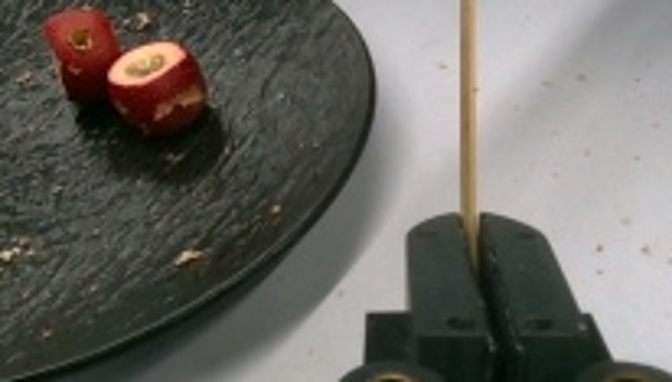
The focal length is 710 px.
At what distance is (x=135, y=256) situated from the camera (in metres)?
0.194

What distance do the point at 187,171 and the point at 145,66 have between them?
0.130 ft

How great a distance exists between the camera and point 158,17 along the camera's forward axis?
28.5 centimetres

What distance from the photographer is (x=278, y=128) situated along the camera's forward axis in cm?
22.7

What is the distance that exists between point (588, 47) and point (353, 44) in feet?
0.306

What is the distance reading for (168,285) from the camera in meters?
0.178

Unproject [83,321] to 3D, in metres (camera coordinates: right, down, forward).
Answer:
(-0.060, 0.031, 0.173)

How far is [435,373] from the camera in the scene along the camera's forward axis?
0.237 feet

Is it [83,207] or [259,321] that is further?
[83,207]

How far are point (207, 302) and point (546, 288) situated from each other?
102mm

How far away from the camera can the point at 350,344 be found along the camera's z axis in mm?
182

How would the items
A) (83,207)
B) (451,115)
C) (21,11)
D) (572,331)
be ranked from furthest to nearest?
(21,11)
(451,115)
(83,207)
(572,331)

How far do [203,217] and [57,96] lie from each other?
9.4 centimetres

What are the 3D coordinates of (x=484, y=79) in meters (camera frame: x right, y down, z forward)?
(0.055, -0.040, 0.258)

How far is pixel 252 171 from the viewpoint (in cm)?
21.3

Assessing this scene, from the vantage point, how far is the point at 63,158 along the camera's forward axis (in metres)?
0.235

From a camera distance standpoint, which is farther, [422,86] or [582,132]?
[422,86]

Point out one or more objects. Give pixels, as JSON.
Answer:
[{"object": "thin wooden skewer", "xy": [464, 40]}]
